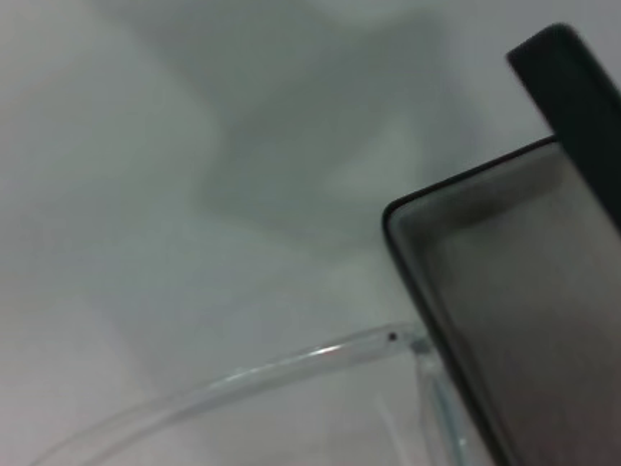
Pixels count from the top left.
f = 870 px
Less than 16 cm between the lens and the spot at pixel (194, 153)? (Y/N)

N.

Less than 19 cm between the lens and the spot at pixel (460, 256)? (Y/N)

N.

Less than 15 cm between the lens and the spot at pixel (278, 443)? (Y/N)

N.

Less than 50 cm between the lens and the spot at pixel (503, 292)? (Y/N)

Y.

Less than 20 cm between the lens and the spot at pixel (276, 312)? (Y/N)

N.

